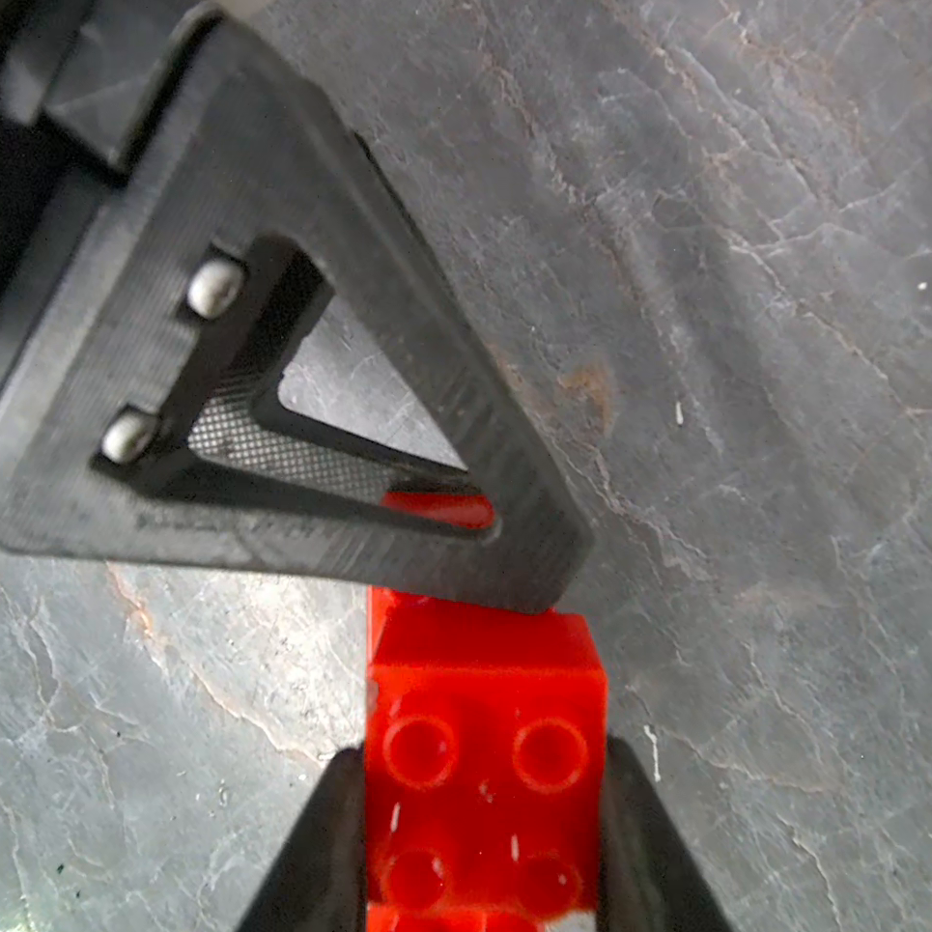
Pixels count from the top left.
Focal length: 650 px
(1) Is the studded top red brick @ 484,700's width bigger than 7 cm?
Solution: no
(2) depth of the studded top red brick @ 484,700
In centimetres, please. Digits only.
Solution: 8.4
